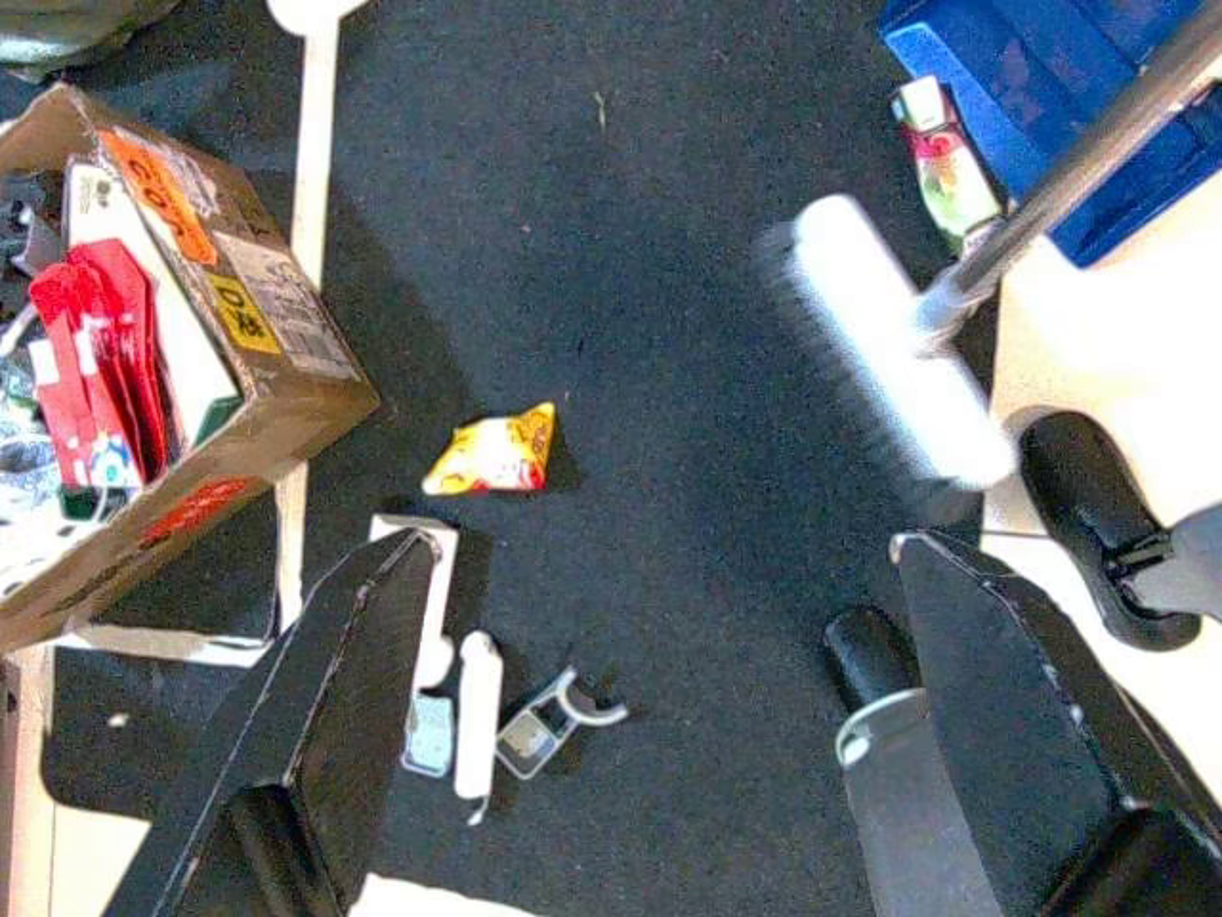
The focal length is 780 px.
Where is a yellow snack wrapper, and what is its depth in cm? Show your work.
Location: (499, 453)
Opposite edges: (487, 420), (490, 490)
Span in pixels = √((490 − 487)² + (490 − 420)²) = 70 px
Actual span ≈ 6.2 cm
Depth = focal length × actual span ÷ span in pixels = 780 × 6.2 ÷ 70 = 69.1 cm
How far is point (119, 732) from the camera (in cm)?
82.4
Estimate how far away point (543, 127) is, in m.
0.70
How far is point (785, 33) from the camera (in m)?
0.65
